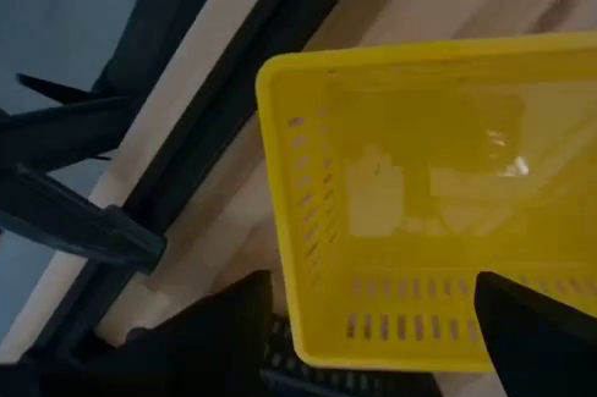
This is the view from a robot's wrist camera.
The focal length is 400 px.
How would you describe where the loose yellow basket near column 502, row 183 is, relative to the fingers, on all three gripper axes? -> Right by 5.7 cm, up by 1.4 cm, forward by 6.9 cm
